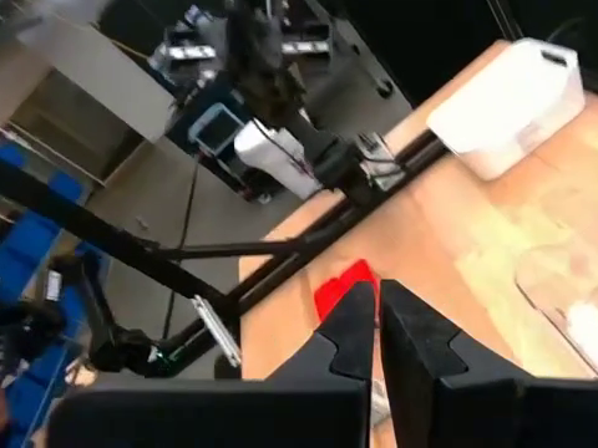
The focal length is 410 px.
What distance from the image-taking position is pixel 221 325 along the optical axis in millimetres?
798

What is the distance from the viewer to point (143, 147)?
5.408m

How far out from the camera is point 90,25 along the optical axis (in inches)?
179.85

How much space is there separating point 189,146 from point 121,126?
2.802 m

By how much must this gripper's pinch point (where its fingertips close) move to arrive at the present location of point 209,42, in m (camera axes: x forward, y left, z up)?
(0.337, 0.116, 0.215)

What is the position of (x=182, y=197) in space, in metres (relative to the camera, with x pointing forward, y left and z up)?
(4.794, 1.334, 0.311)

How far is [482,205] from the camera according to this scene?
1.865ft

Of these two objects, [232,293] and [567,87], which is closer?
[567,87]

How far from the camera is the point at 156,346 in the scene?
0.956 m

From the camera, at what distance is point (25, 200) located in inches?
25.40

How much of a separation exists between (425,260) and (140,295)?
3887 millimetres

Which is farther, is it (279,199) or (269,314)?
(279,199)

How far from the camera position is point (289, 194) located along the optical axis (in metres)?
2.924

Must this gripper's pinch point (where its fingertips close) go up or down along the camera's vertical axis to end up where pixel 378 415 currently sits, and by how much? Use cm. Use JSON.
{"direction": "down", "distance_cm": 20.9}

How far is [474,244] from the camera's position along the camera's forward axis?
541 millimetres

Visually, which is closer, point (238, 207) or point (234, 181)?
point (234, 181)

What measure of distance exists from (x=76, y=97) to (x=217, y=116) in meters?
3.166

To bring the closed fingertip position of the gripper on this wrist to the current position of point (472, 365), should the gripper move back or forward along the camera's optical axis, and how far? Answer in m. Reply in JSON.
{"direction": "back", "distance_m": 0.048}

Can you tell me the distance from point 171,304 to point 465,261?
326.2cm

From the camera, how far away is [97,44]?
465.5 centimetres

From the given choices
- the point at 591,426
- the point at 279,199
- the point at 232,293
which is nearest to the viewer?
the point at 591,426

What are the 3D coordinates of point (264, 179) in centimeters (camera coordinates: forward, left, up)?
(310.0, 25.3, 33.6)

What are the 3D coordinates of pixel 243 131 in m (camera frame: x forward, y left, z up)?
(2.633, 0.350, 0.597)

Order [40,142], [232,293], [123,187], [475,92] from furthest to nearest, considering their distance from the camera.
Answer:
[123,187]
[40,142]
[232,293]
[475,92]

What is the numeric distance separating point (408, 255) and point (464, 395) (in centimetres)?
58.7

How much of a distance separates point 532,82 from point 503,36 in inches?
31.52

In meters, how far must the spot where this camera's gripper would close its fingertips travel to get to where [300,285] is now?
0.672
